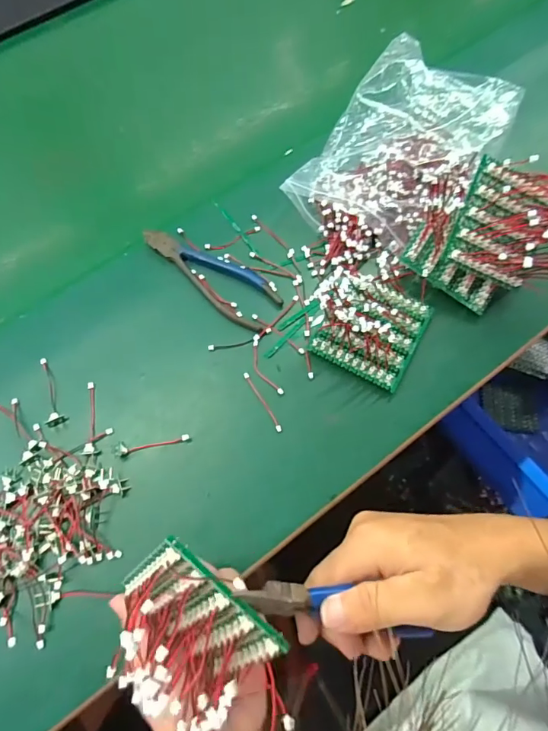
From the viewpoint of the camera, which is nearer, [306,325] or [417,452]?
[306,325]

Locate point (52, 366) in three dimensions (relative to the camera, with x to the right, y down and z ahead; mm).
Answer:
(-194, 1, 393)

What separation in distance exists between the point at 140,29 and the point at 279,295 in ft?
1.630

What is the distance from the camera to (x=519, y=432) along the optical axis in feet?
2.419

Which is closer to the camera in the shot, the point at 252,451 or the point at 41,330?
the point at 252,451

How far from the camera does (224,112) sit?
72.0 cm

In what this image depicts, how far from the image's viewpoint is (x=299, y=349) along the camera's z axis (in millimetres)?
392

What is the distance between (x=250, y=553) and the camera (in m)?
0.338

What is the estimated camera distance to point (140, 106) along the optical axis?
0.636 metres

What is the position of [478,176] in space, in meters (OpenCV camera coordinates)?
(0.166, -0.153, 0.364)

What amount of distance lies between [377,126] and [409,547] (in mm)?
410

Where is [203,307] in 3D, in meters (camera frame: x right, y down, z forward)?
(-0.064, -0.053, 0.410)

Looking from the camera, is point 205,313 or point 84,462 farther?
point 205,313

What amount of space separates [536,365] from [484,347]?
41.4cm

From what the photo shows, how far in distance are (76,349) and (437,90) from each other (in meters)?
0.452

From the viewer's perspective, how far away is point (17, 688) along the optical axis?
12.85 inches

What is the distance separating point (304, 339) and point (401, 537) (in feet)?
0.624

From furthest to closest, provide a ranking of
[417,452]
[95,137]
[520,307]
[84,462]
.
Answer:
[417,452] → [95,137] → [520,307] → [84,462]

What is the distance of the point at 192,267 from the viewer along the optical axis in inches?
16.57

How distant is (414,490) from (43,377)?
57.6 centimetres

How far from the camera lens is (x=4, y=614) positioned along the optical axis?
1.066 ft

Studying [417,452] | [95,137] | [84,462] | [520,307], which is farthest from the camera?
[417,452]

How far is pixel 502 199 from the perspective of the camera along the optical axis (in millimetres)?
371
